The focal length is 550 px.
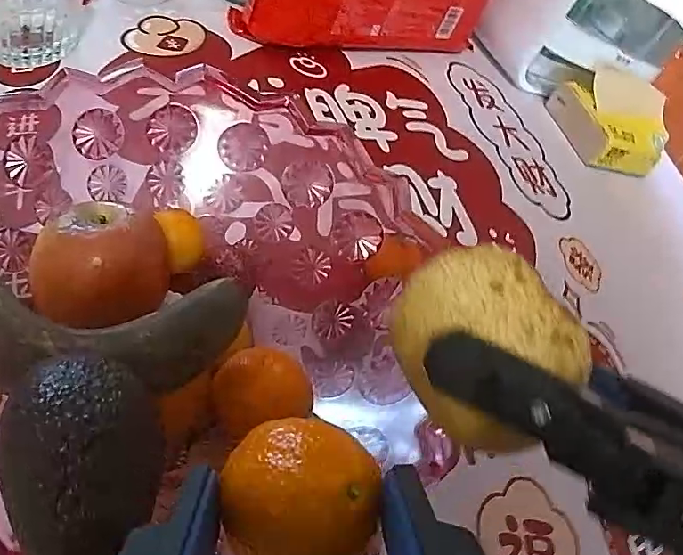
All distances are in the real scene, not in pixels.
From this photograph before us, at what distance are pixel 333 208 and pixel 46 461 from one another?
215mm

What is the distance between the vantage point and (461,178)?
1.489ft

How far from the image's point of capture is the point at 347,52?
504 millimetres

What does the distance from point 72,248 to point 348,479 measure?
168 mm

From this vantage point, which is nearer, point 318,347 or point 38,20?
point 318,347

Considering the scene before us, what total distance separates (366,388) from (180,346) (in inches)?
4.15

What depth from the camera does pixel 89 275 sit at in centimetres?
21.7

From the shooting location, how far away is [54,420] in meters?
0.134

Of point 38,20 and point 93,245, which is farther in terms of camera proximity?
point 38,20

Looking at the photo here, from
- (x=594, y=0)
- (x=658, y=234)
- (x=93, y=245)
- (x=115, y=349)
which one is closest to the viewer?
(x=115, y=349)

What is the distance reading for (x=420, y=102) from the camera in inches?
19.66

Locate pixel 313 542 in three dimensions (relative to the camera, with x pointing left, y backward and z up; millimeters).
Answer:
(5, -104, -54)

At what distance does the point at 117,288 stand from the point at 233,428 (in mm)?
80

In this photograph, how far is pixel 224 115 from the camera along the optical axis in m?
0.303

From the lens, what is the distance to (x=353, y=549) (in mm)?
108

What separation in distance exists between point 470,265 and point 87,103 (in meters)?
0.222

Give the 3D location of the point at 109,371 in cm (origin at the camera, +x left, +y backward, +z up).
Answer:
(7.1, -15.7, -2.8)

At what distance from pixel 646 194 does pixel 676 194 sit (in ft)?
0.345

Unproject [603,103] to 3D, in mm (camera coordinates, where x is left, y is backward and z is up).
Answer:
(-305, -565, 208)

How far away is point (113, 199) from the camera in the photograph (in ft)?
0.938

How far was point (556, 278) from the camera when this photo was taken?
0.434 metres

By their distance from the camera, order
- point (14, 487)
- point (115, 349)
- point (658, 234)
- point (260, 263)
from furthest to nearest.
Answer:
point (658, 234) > point (260, 263) > point (115, 349) > point (14, 487)

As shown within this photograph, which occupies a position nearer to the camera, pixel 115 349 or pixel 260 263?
pixel 115 349
